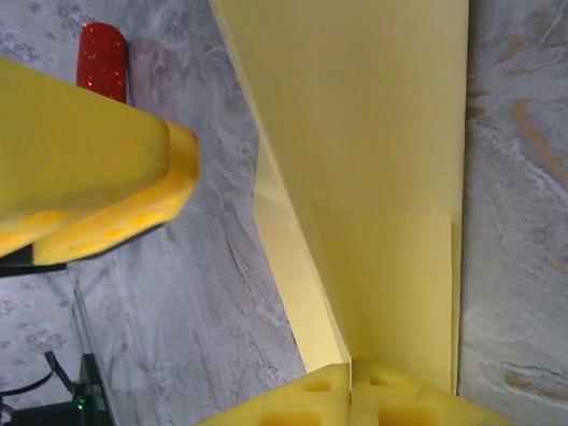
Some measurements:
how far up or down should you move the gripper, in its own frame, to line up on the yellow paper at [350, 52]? 6.6 centimeters up
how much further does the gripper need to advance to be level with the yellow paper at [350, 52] 4.1 centimeters
